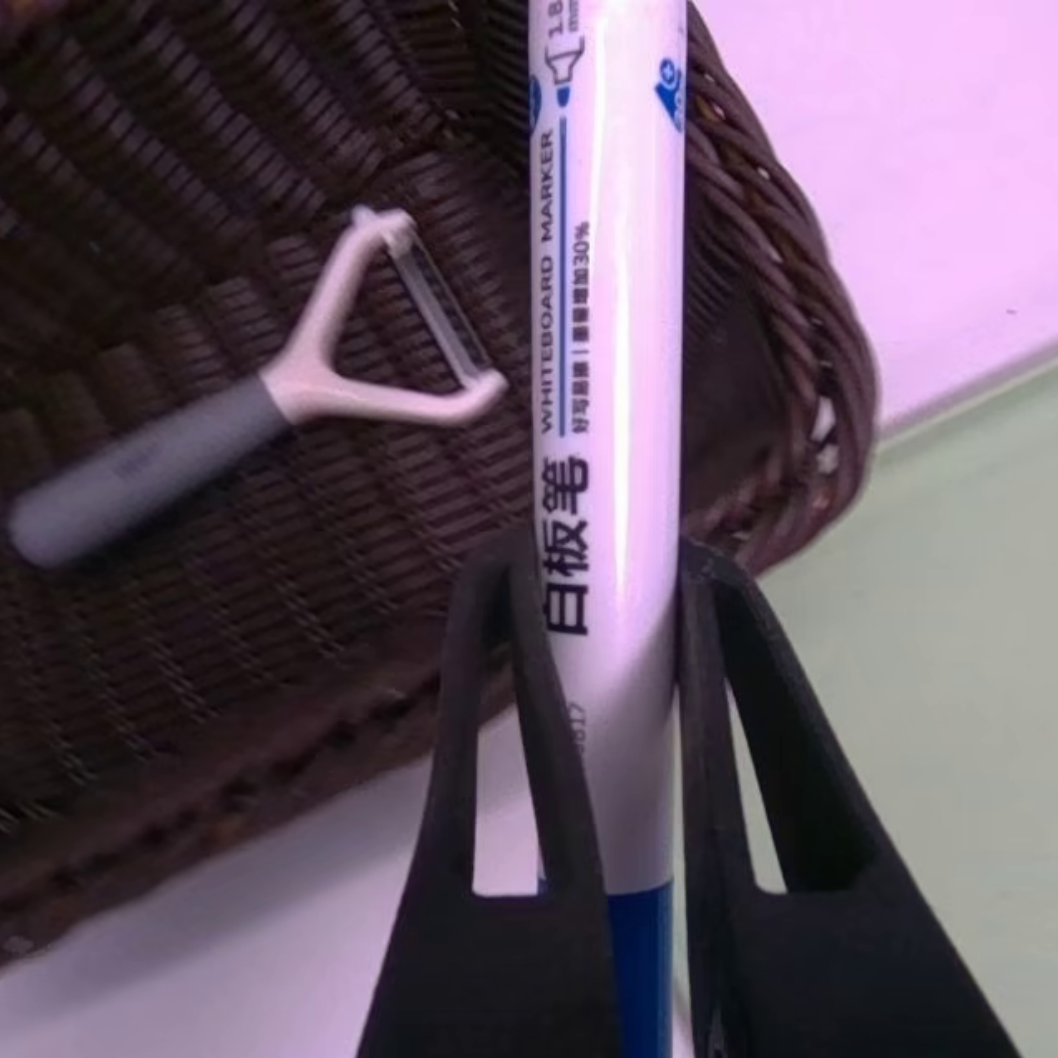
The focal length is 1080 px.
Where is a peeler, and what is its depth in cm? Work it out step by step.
Position in the image: (163, 462)
Endpoints: (14, 544), (450, 293)
Apparent size = sqrt((450 - 14)^2 + (544 - 293)^2) = 503 px
Physical size: about 14.3 cm
Depth = focal length * physical size / apparent size = 1080 * 14.3 / 503 = 30.7 cm
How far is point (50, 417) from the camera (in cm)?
33.8
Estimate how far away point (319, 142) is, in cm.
30.3
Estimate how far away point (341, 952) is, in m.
0.304
